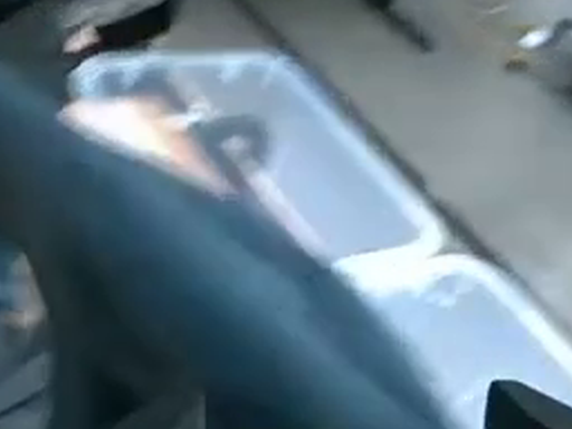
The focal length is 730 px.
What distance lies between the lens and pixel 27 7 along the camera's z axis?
0.756 ft

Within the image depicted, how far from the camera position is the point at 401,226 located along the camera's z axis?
20.13 inches

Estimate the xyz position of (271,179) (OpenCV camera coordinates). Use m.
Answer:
(-0.013, -0.030, 0.662)

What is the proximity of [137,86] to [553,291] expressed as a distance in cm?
187.4

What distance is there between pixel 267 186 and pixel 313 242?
0.079 m

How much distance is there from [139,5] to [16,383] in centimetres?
30.4

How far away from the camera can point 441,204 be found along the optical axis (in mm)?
2399

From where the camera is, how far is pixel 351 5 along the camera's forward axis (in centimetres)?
349.6

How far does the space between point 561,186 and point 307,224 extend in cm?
229.7

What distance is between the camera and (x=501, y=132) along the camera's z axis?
2900 mm

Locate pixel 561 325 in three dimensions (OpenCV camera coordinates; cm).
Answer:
(79.7, 32.1, 205.9)

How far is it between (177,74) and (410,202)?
216 mm

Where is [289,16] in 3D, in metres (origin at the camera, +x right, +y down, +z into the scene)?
(0.015, -0.853, 3.244)

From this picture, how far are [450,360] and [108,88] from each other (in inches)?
12.68

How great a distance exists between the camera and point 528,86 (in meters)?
3.304

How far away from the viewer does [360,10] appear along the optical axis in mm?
3503

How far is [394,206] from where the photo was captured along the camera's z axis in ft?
1.701

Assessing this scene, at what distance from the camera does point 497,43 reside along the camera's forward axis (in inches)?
141.55
